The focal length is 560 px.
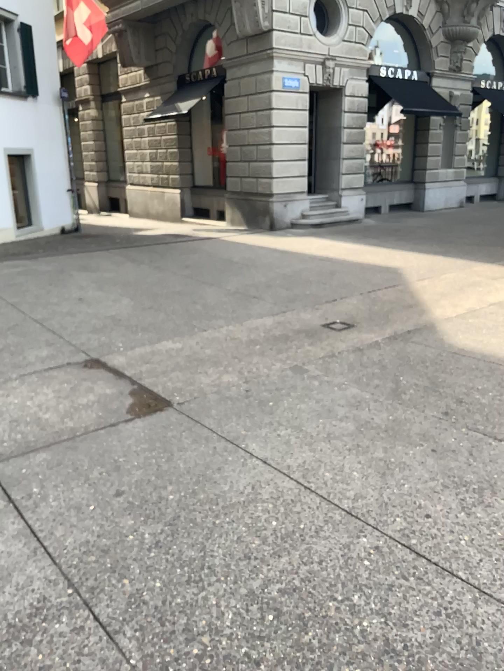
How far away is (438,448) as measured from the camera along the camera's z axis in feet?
9.80

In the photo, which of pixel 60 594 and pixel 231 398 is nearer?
pixel 60 594

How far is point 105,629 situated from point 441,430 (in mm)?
2077

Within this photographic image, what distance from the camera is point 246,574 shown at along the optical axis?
2.12 m

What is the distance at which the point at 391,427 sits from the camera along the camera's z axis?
10.6ft

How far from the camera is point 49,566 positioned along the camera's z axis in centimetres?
219

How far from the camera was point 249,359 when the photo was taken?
437cm

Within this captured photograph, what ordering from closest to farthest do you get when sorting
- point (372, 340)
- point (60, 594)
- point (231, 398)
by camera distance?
point (60, 594)
point (231, 398)
point (372, 340)

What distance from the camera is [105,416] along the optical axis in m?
3.45

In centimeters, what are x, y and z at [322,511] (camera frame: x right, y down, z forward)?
(32, 81, 248)

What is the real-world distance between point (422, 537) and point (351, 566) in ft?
1.16

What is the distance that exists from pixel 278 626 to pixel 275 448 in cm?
119

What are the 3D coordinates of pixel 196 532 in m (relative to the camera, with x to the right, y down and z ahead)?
(-0.23, 0.85, 2.36)

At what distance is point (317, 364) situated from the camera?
4.25 m

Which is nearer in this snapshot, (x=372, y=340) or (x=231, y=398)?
(x=231, y=398)

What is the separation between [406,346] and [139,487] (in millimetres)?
2684

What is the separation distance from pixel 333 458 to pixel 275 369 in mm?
1319

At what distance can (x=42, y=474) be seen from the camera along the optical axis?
9.25 ft

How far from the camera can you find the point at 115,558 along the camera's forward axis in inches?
87.4

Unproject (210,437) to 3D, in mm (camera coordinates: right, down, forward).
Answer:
(-230, 616, 3166)

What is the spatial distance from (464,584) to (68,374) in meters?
2.99

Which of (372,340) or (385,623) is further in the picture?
(372,340)

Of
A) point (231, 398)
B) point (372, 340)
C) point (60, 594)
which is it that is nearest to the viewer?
point (60, 594)
